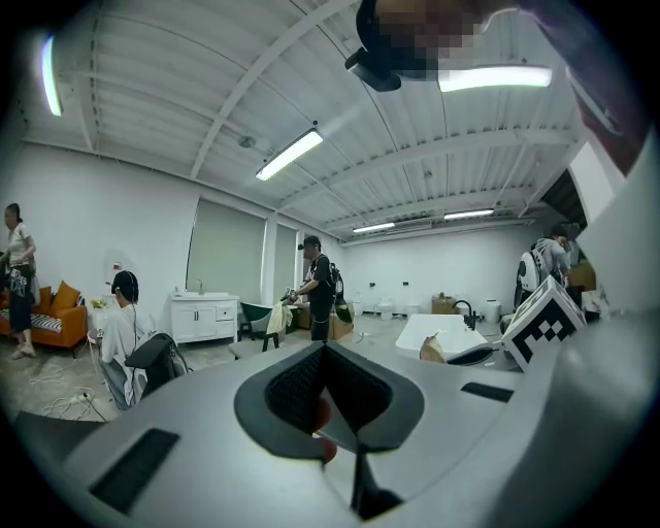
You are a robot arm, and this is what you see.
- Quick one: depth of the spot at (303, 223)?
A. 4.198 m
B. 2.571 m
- A
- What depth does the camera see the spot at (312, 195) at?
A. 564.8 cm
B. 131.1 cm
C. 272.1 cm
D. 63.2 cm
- C
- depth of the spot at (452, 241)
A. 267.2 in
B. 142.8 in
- B
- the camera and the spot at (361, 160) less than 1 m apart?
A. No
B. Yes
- A
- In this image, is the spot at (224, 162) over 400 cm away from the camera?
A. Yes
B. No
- B
